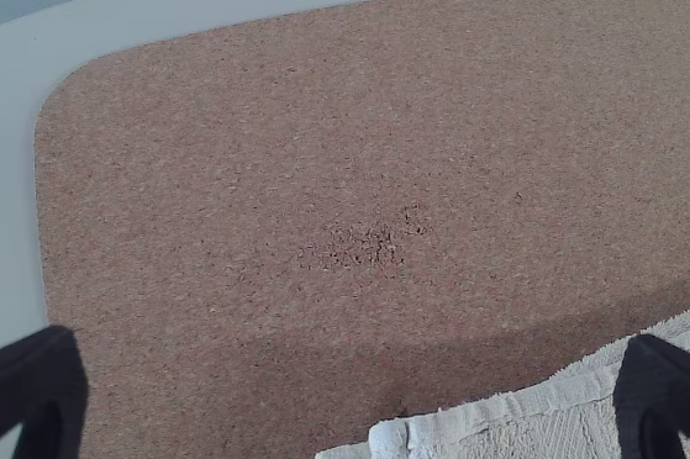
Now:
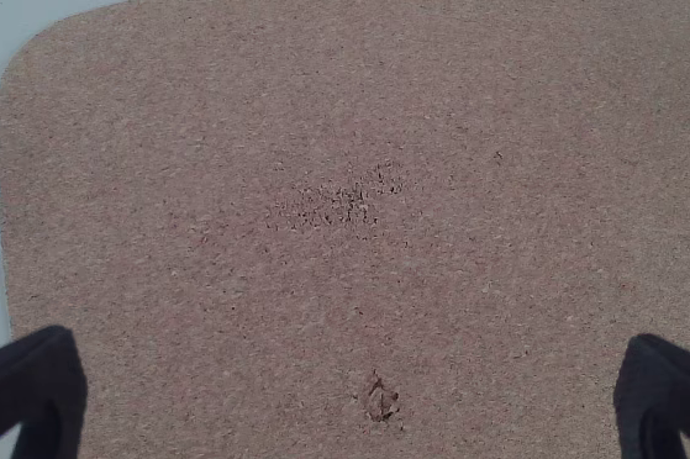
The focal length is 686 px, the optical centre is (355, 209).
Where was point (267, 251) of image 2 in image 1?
[300, 289]
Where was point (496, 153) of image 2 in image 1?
[517, 194]
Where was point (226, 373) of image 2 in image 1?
[262, 403]
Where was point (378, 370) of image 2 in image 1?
[404, 401]
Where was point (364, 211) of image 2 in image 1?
[392, 251]
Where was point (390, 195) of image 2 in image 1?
[416, 236]
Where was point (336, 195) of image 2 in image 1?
[365, 236]
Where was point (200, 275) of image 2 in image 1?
[237, 312]
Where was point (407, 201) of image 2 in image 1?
[433, 242]
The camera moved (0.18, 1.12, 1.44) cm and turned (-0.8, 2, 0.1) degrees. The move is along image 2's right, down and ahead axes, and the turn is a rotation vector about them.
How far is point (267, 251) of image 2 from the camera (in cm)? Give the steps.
Same point in image 1: (300, 289)
Lens distortion: small
With the camera's turn undone = (300, 289) rotated by (0.8, -2, -0.1) degrees = (276, 280)
Disparity in y = 280 - 251 = 29 px
Pixels from centre = 280 - 209 = 71 px
Depth = (focal length · move down - pixels from centre · move ahead) / disparity = (686 · 1.12 - 71 · 1.44) / 29 = (768.32 - 102.24) / 29 = 666.08 / 29 = 23.0 cm
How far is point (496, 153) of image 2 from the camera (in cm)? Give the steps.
Same point in image 1: (517, 194)
Lens distortion: small
With the camera's turn undone = (517, 194) rotated by (0.8, -2, -0.1) degrees = (492, 184)
Disparity in y = 184 - 153 = 31 px
Pixels from centre = 184 - 209 = -25 px
Depth = (focal length · move down - pixels from centre · move ahead) / disparity = (686 · 1.12 - (-25) · 1.44) / 31 = (768.32 - (-36)) / 31 = 804.32 / 31 = 25.9 cm
